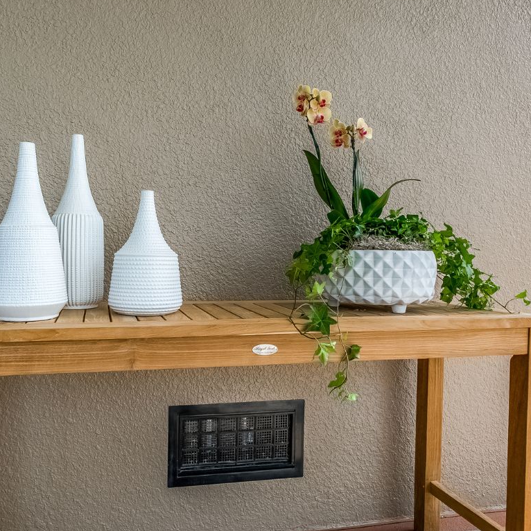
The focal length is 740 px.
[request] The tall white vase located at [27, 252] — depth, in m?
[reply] 1.47 m
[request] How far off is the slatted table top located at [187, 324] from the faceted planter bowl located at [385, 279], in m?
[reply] 0.45 m
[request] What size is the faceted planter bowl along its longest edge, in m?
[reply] 0.24 m
